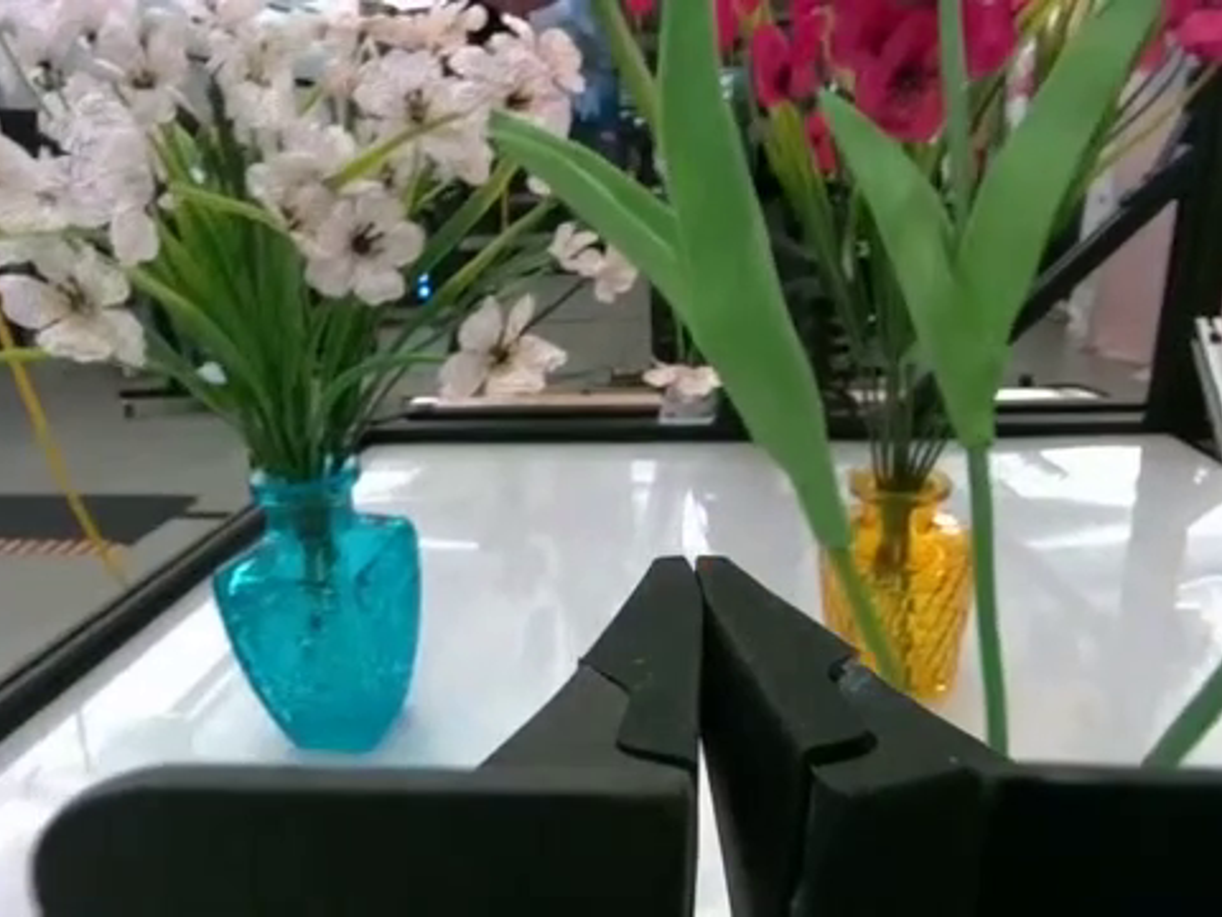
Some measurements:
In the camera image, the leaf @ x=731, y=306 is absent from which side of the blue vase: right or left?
Left.
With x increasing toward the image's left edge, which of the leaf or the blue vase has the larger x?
The blue vase.
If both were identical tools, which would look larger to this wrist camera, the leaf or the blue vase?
The leaf.
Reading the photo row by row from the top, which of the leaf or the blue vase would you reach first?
The leaf.
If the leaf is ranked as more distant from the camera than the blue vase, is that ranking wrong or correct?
Wrong.
